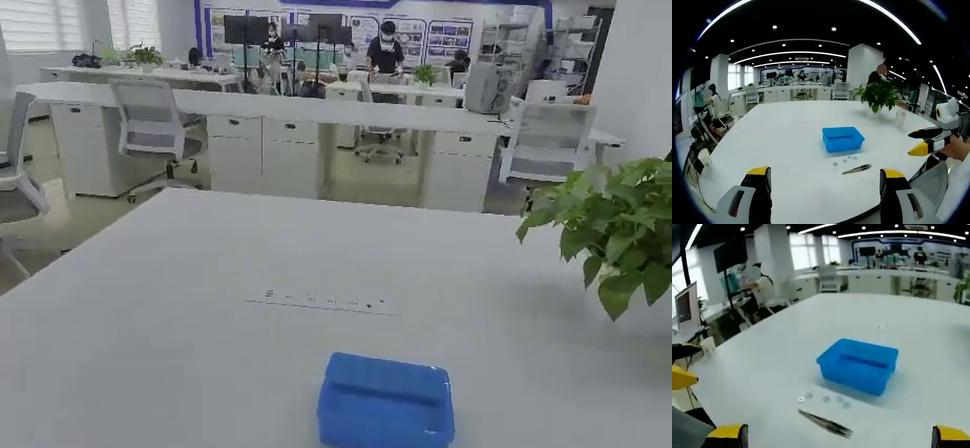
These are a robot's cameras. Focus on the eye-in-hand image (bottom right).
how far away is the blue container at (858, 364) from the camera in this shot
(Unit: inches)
16.4 in.

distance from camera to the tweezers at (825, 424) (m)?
Estimated at 0.273 m.

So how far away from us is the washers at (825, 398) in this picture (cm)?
33.3 cm from the camera.

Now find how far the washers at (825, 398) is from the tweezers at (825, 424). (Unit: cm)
Around 6.7 cm.

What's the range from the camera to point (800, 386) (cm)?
Maybe 38.1 cm.

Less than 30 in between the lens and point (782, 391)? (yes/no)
Yes

